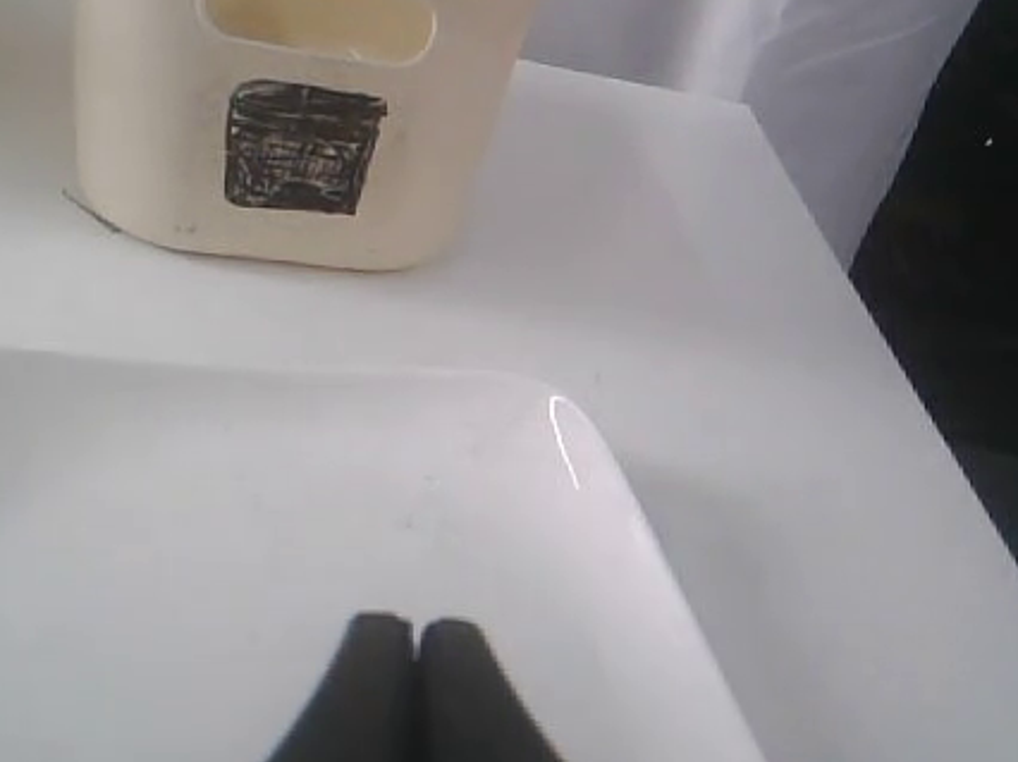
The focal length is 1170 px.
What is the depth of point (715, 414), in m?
0.475
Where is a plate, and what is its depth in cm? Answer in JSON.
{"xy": [135, 574], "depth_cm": 33.8}
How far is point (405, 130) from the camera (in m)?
0.445
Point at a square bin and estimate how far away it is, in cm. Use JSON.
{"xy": [314, 77], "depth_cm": 42.0}
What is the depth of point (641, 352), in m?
0.499
